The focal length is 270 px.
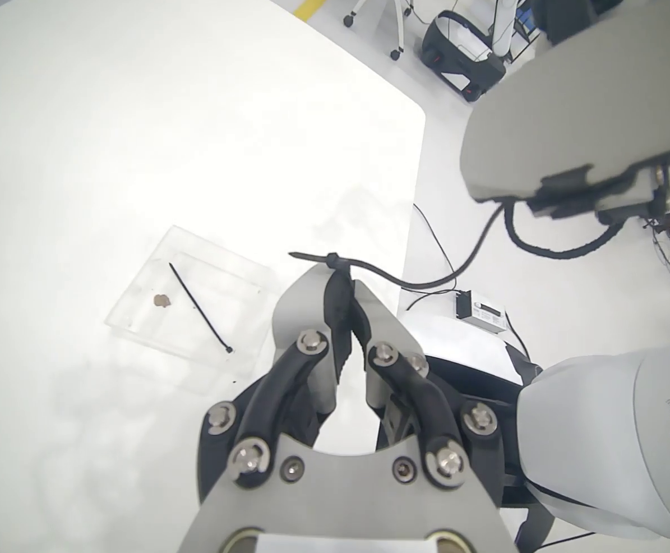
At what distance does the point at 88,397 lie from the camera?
0.197 meters

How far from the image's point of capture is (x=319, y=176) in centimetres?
37.5

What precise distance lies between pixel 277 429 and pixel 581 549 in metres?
2.233

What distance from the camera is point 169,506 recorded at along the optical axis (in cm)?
19.1

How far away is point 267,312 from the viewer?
0.278 m

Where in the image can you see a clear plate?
[146, 288]

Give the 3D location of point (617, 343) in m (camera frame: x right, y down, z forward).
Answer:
(2.204, 0.525, 1.846)

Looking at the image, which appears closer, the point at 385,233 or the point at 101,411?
the point at 101,411

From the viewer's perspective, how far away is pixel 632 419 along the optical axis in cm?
23.8

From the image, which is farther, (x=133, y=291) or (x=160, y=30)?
(x=160, y=30)

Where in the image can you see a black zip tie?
[333,260]

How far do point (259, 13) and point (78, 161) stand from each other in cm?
41.7

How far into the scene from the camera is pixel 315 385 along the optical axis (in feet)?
0.293

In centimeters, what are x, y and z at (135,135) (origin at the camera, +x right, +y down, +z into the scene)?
(-21.3, -15.1, 28.6)

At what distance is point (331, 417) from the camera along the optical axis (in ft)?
0.867

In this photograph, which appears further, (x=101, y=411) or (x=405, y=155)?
(x=405, y=155)

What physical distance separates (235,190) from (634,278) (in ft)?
12.242

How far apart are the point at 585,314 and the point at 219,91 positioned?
8.279 feet

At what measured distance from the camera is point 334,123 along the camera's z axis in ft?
1.404
